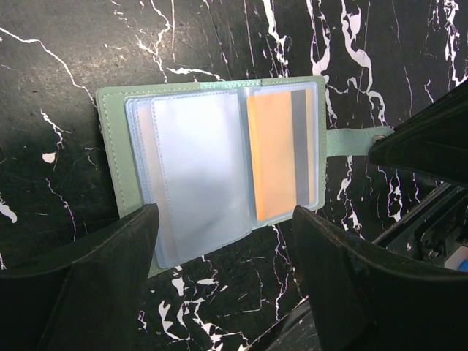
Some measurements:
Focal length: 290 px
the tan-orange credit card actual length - 8.4 cm.
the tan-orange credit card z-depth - 19.1 cm.
